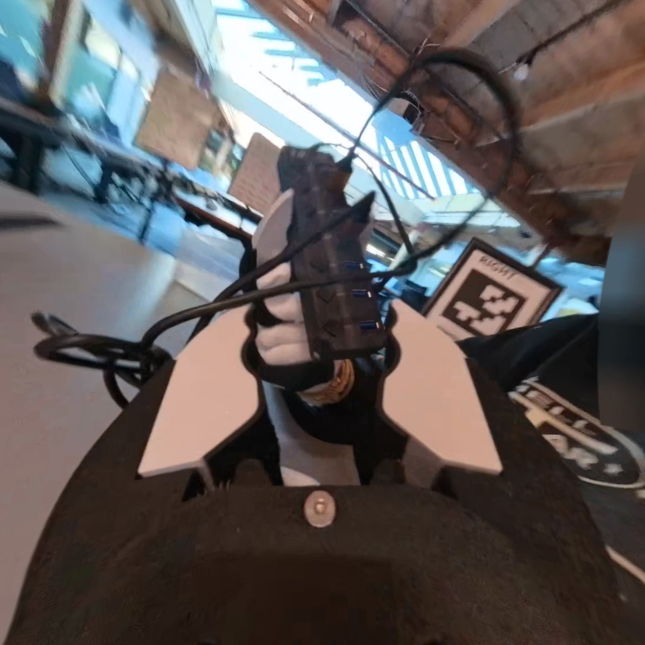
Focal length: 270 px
From the viewpoint of this photo, point (339, 318) is 16.0 cm away.
The camera is separated from point (225, 18) by 415.1 cm.
The estimated depth of point (526, 380) from the camera is 32.3 cm.
The camera is separated from point (512, 346) by 36.8 cm.
